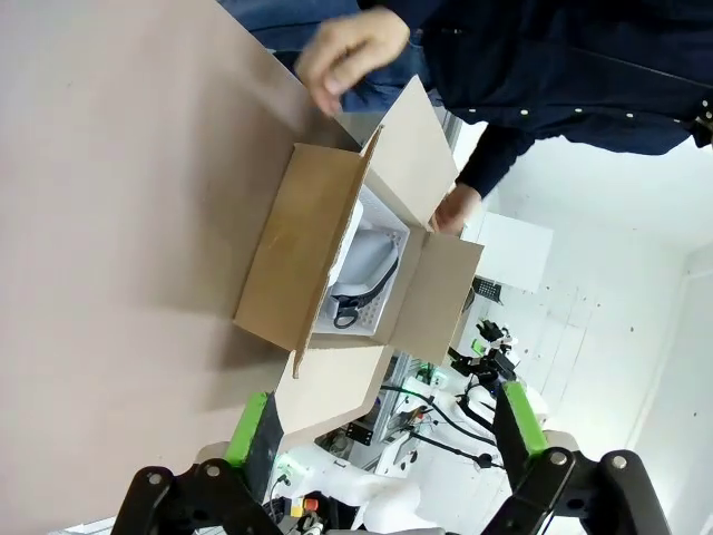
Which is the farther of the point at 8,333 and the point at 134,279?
the point at 134,279

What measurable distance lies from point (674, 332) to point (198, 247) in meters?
3.701

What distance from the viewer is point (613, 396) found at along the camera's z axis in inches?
113.04

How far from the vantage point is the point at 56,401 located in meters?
0.296

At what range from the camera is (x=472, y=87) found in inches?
24.71

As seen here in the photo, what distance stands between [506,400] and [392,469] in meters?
2.497

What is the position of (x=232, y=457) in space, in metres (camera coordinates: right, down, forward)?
(-0.037, 0.054, 0.107)

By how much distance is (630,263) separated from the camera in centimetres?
294.2

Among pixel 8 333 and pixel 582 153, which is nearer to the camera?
pixel 8 333

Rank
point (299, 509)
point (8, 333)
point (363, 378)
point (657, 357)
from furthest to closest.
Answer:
point (657, 357) → point (299, 509) → point (363, 378) → point (8, 333)

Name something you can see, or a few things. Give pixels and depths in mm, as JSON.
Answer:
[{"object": "brown table", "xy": [111, 223], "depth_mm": 315}, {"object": "box", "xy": [334, 256], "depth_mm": 447}]

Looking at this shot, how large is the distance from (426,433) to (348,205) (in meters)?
2.819

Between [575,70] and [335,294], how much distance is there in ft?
1.677

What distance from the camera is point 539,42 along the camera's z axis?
19.40 inches

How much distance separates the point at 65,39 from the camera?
0.214m

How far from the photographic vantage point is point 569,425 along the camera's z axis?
9.843ft

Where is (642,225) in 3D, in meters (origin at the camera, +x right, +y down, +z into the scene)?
(2.308, -0.386, 2.675)

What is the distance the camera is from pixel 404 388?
6.746 ft
